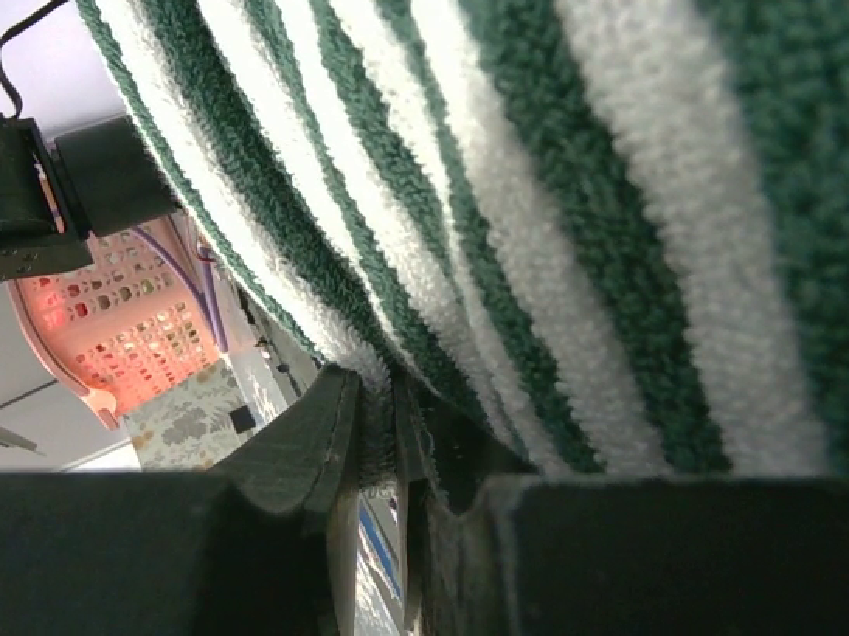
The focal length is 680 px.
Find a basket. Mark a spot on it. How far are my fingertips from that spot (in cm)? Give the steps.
Where the fingertips would meet: pixel (380, 350), depth ≈ 14.9 cm
Basket: pixel (120, 340), depth ≈ 72.7 cm
Ahead = object depth - fingertip depth = 72.7 - 14.9 = 57.8 cm
Right of the fingertips ≈ -28.6 cm
Down from the fingertips ≈ 5.7 cm
Total distance = √(ahead² + right² + down²) = √(57.8² + (-28.6)² + 5.7²) = 64.7 cm
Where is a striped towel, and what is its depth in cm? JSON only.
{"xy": [590, 140], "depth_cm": 5.7}
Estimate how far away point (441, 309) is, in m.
0.093
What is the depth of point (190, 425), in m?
1.950
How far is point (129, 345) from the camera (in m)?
0.741
